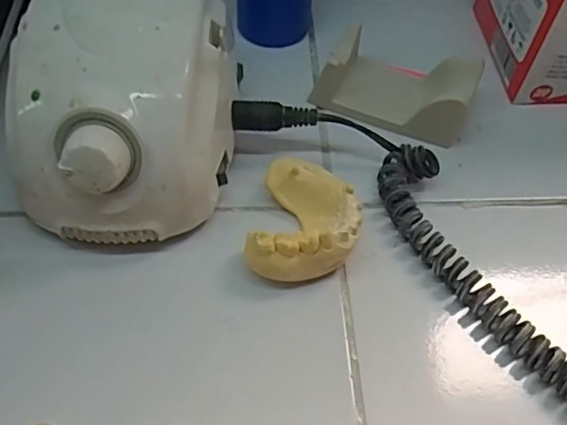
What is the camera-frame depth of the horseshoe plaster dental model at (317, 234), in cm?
28.9
